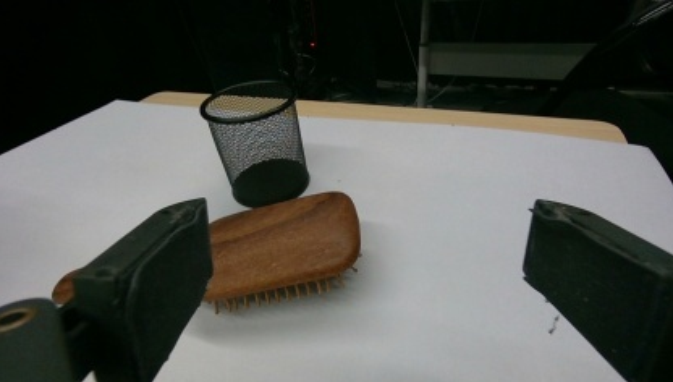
In this image, pixel x=413, y=261 is behind pixel x=180, y=360 by roughly 47 millimeters.
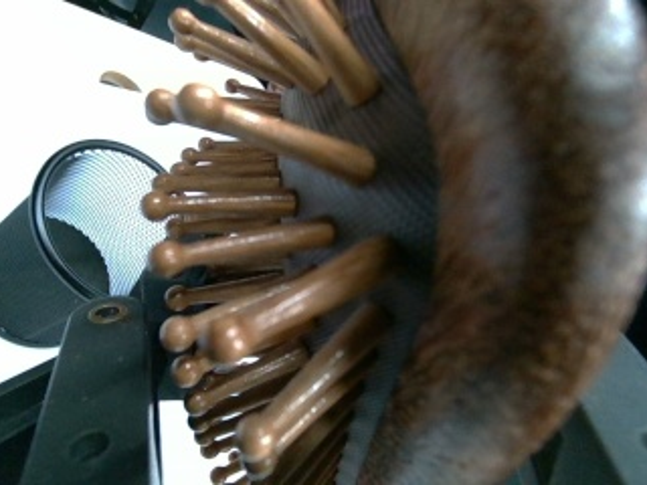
In this image, pixel x=7, y=374 is behind pixel x=144, y=374 by roughly 162 millimeters.
